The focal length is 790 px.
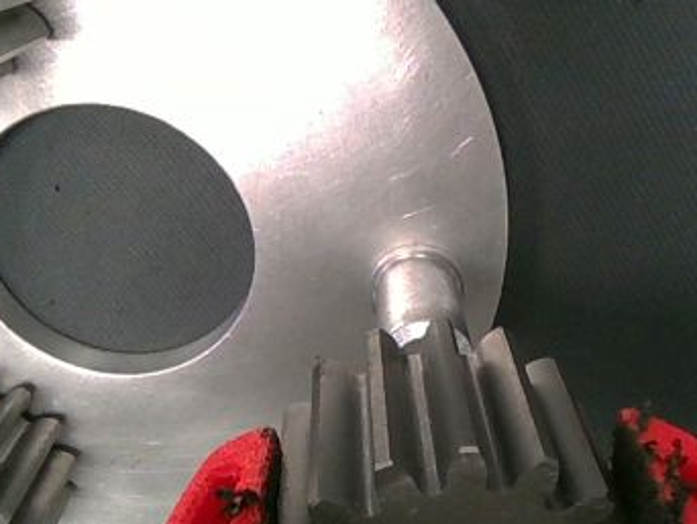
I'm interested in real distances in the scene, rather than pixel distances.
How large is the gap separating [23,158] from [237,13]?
0.153 feet

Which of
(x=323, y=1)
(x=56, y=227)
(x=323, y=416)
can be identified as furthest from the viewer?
(x=56, y=227)

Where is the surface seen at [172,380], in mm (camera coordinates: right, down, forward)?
(-33, 22, 148)

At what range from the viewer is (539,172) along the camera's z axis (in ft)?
0.444

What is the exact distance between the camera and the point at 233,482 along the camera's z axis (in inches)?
3.25

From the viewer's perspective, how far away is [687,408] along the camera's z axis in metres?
0.158

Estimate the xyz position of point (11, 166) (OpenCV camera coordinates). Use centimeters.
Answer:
(-5.8, -1.6, 13.5)

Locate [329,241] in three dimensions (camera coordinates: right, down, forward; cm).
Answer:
(-0.3, -0.4, 13.4)

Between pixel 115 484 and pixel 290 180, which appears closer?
pixel 290 180

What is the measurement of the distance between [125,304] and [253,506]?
3.01 inches

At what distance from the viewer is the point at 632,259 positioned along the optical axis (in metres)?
0.143

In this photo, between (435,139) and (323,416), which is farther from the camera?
(435,139)

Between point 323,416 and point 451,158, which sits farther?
point 451,158

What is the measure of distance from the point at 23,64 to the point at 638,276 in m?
0.112

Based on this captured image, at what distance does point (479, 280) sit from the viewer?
0.137m

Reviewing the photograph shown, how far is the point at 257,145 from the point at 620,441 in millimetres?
72

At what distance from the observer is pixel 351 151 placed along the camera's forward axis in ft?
0.418

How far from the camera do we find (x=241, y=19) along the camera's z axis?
11.8cm

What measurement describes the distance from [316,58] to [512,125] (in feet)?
0.117

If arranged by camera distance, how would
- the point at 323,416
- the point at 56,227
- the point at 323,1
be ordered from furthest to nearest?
the point at 56,227 → the point at 323,1 → the point at 323,416

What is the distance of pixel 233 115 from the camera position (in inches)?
4.92

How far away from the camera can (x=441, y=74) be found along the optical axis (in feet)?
0.399
